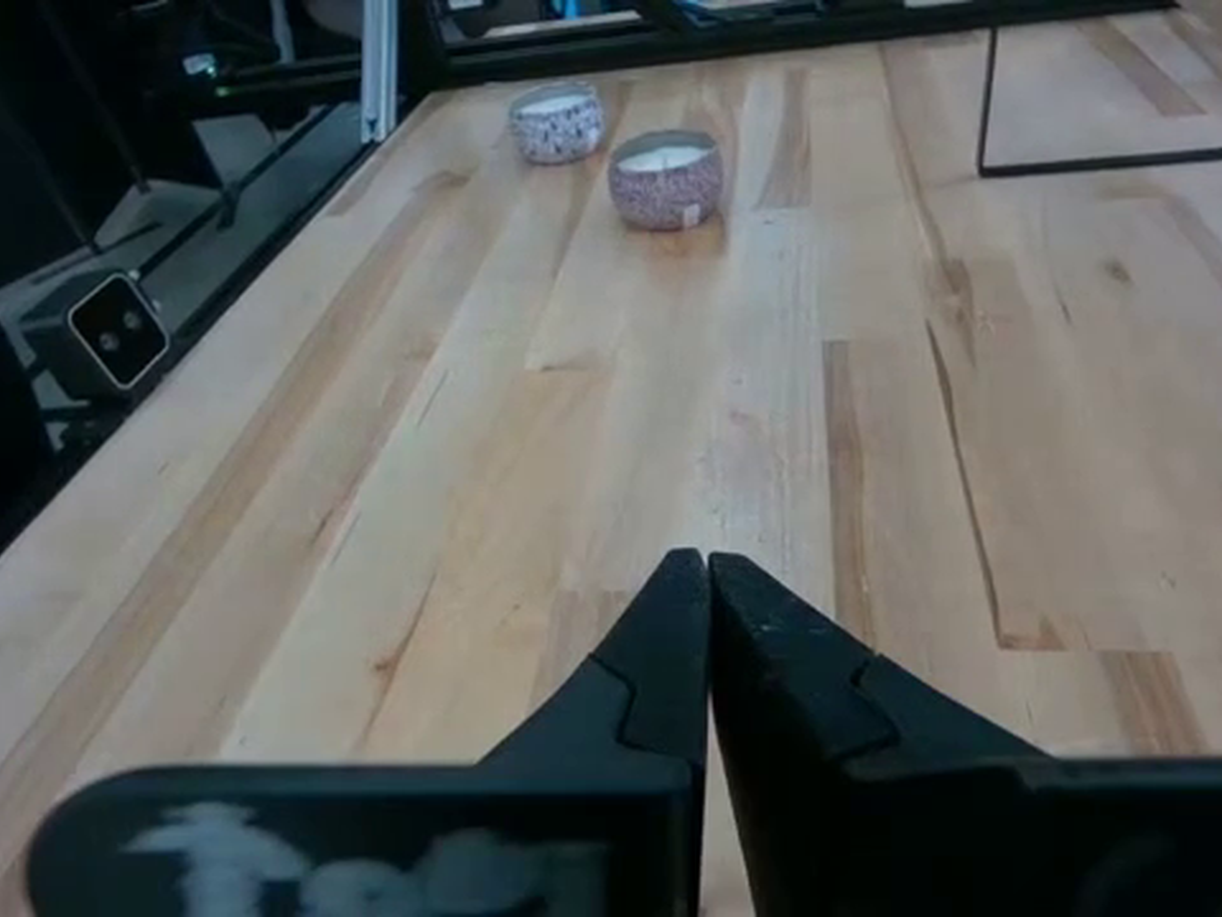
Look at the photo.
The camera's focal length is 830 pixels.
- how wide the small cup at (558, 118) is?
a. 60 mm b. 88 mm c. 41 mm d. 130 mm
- a.
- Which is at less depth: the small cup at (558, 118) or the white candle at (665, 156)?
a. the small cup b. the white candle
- b.
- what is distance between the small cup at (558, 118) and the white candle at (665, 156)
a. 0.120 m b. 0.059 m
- a.
